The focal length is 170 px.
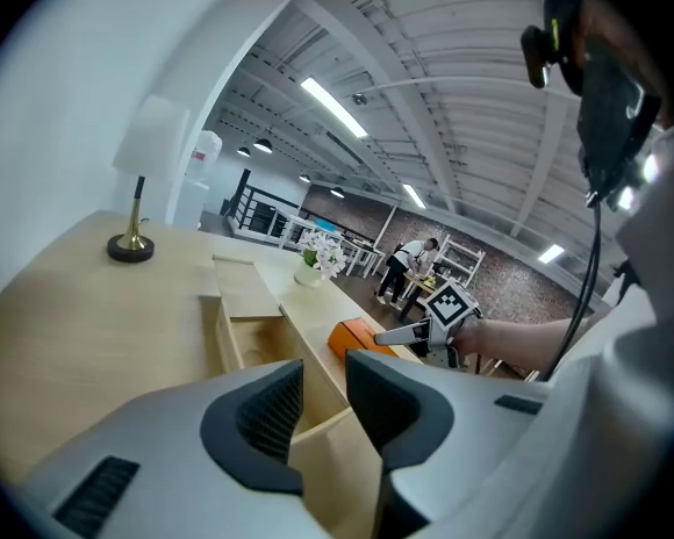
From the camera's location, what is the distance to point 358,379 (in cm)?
9.9

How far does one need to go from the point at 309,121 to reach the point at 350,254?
10.490 ft

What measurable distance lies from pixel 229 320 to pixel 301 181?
19.560ft

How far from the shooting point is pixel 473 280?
3.489m

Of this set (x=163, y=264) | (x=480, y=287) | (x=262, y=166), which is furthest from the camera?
(x=262, y=166)

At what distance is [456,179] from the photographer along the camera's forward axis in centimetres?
295.1

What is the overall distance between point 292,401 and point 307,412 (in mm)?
199

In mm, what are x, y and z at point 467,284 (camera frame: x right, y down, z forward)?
(2987, 330, 3531)

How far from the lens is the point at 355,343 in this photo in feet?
1.198

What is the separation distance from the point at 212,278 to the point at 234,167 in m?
5.493

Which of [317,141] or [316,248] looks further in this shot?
[317,141]

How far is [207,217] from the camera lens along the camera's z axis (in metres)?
3.296

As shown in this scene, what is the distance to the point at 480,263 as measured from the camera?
3.416m

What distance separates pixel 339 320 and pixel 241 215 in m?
3.799

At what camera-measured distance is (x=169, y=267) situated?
1.123ft

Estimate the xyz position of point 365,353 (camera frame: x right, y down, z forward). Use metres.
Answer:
(0.018, 0.052, 0.103)

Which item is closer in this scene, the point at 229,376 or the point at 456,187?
the point at 229,376

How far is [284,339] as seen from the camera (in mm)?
297

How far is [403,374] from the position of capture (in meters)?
0.075

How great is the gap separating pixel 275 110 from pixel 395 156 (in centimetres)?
296.1

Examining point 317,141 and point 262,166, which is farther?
point 262,166

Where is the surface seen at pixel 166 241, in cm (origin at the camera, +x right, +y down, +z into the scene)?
(-55.5, -9.4, 42.5)

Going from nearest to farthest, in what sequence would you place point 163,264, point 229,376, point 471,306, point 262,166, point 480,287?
point 229,376 → point 471,306 → point 163,264 → point 480,287 → point 262,166
